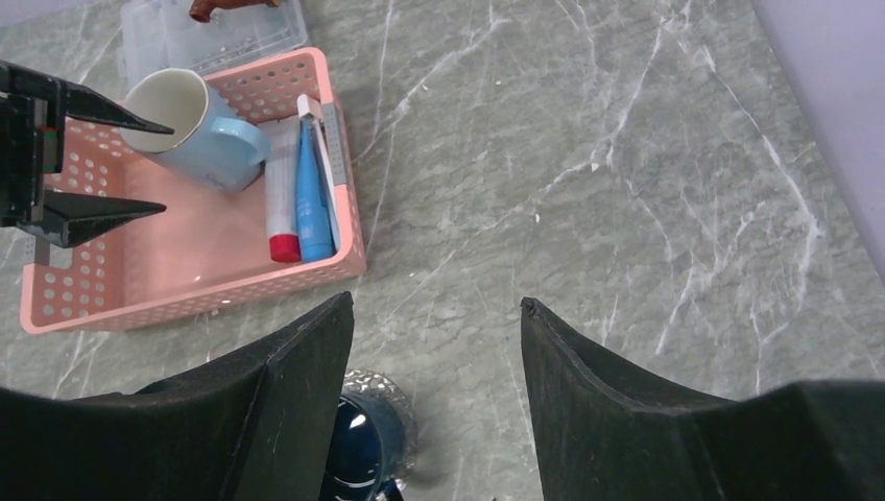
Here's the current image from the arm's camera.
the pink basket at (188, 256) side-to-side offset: 11 inches to the left
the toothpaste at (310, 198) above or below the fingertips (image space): above
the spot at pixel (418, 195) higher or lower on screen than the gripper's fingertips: higher
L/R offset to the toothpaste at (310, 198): 5 inches to the left
